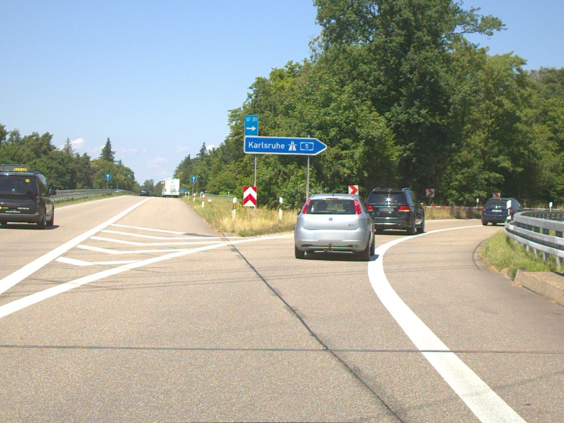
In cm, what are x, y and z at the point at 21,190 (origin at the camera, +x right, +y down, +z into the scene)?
(-787, -62, 3634)

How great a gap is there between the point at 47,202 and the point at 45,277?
17.7 meters

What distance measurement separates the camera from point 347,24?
74.6 meters

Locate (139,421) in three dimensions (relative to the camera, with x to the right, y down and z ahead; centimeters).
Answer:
(-93, 137, 790)

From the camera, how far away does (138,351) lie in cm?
1124

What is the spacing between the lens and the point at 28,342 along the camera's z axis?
1164 centimetres

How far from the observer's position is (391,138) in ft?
220

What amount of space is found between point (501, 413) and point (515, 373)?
1863mm

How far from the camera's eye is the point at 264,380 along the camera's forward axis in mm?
9647

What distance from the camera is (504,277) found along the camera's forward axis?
22.5 meters

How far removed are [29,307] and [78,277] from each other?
448 cm

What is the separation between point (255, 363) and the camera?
1059cm

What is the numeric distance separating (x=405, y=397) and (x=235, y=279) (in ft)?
35.9

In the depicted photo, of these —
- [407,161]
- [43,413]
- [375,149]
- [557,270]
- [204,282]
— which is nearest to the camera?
[43,413]

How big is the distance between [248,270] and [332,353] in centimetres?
1110

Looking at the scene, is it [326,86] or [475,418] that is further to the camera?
[326,86]

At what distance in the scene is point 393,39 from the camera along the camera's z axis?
238ft

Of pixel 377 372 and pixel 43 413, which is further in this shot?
pixel 377 372

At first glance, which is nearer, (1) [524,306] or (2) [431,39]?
(1) [524,306]

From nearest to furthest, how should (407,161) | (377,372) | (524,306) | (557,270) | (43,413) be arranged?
(43,413), (377,372), (524,306), (557,270), (407,161)

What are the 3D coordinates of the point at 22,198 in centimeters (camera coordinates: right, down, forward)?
(-779, -38, 3611)

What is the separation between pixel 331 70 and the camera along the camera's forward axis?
75.7 meters

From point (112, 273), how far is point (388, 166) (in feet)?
162
